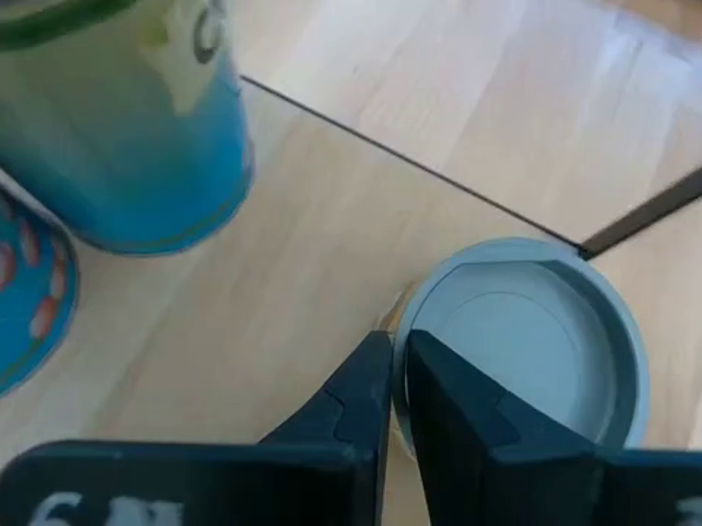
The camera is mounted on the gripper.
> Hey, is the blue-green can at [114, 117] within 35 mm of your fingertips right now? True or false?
False
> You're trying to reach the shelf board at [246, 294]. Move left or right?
left
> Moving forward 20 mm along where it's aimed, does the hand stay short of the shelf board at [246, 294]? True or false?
True
